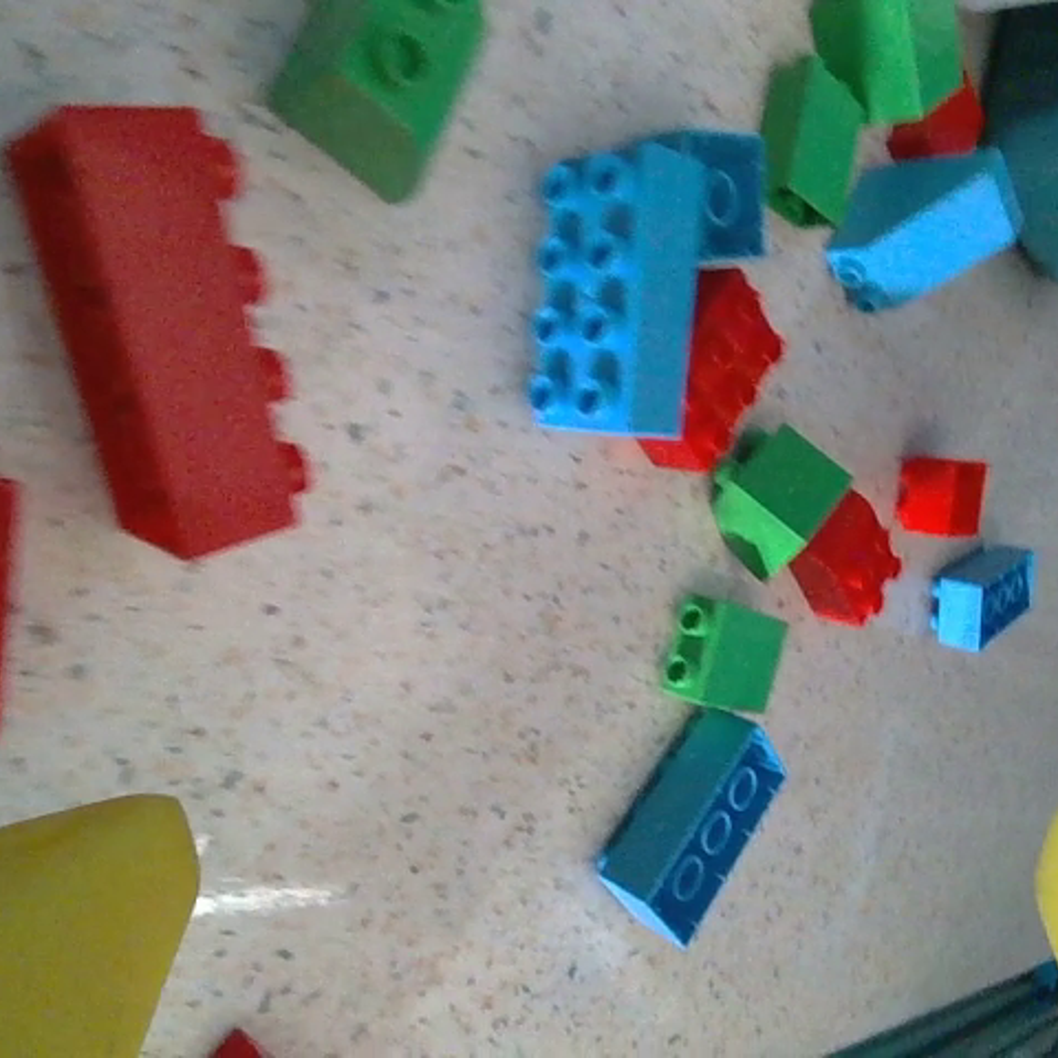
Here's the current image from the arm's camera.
<question>How long is it, the long red brick at (162,331)?</question>
<answer>2.4 inches</answer>
<question>Check whether the width of the long red brick at (162,331) is under 0.6 inches.</question>
<answer>no</answer>
